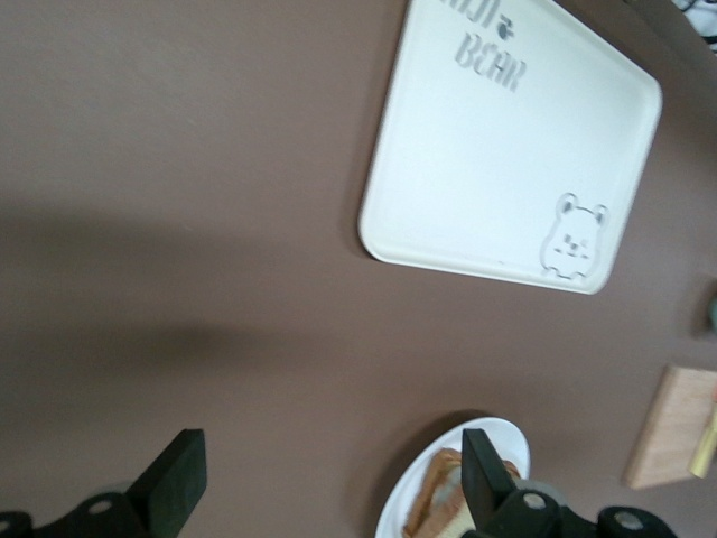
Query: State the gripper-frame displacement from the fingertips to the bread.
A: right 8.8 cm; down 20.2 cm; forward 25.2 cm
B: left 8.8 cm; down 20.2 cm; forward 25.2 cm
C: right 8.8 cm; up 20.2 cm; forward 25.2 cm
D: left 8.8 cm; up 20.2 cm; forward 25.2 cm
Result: A
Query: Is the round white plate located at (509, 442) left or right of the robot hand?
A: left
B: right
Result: B
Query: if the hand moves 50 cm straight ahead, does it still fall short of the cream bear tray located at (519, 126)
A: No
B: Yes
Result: A
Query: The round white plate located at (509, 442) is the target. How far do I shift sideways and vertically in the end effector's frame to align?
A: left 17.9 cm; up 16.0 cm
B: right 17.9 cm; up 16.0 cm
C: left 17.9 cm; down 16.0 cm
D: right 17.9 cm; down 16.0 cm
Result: D
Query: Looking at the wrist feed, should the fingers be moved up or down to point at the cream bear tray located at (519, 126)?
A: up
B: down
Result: A
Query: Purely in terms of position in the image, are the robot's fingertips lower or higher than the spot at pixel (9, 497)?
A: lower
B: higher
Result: B
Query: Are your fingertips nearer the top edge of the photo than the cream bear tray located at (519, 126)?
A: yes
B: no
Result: B
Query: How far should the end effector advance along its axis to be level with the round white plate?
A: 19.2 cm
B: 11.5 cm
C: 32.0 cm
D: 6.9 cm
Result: C
